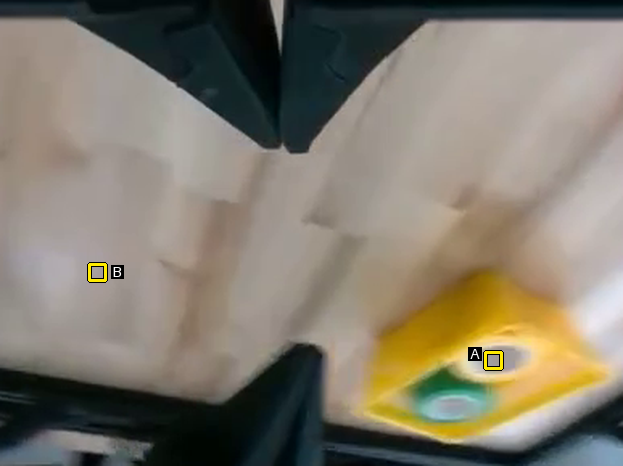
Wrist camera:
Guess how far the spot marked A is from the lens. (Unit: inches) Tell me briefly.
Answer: 14.1 inches.
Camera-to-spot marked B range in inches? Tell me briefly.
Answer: About 14.8 inches from the camera.
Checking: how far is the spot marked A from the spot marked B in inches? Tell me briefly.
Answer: Approximately 11.2 inches.
